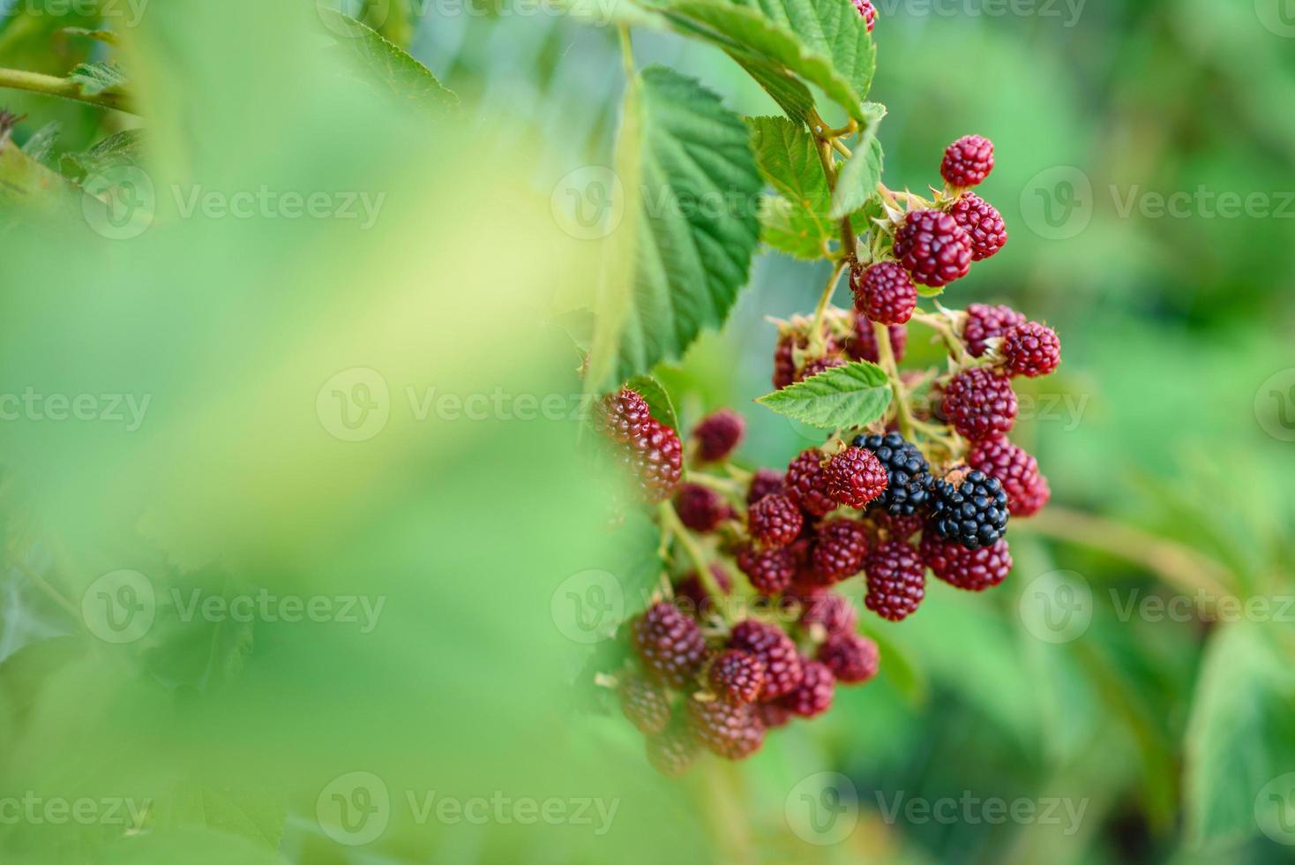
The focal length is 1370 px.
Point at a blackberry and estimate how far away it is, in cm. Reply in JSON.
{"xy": [669, 643], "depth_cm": 33.7}
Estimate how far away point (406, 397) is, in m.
0.189
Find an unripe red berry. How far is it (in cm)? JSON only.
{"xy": [1013, 474], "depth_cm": 33.5}
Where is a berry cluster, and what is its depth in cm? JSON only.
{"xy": [833, 492], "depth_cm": 31.1}
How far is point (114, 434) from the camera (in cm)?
18.3
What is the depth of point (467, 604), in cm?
19.2
